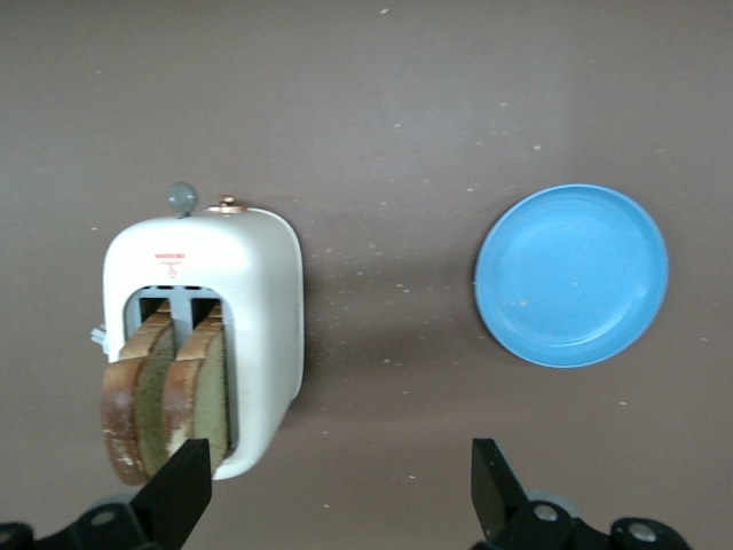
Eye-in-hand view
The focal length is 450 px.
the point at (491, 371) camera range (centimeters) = 51.6
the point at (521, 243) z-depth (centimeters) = 47.8
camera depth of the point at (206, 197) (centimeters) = 48.8
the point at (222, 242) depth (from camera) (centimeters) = 33.7
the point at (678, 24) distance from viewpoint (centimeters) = 44.1
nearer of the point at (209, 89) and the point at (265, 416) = point at (265, 416)
